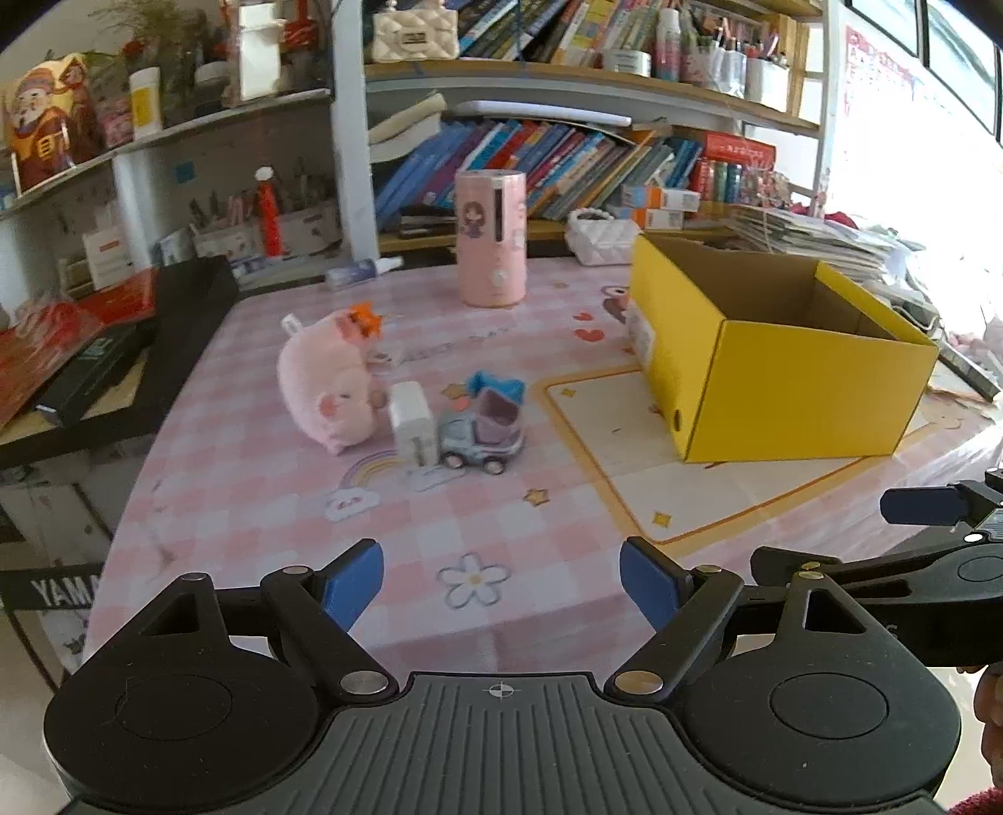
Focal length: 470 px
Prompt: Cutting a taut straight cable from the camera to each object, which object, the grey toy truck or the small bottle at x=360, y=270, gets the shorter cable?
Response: The grey toy truck

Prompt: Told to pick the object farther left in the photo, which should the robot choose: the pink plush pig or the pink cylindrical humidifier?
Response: The pink plush pig

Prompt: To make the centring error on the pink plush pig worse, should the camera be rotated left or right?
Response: Right

